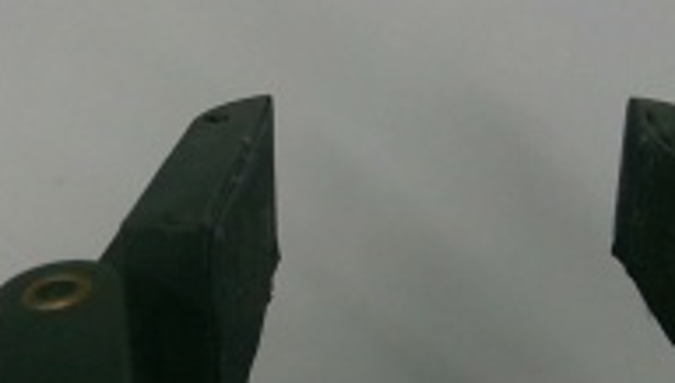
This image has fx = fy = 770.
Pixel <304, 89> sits 17 cm from the camera.
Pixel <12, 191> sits 16 cm from the camera.
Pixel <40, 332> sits 6 cm from the camera.
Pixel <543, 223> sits 16 cm from the camera.
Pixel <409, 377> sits 15 cm from the camera.
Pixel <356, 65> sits 18 cm from the camera.
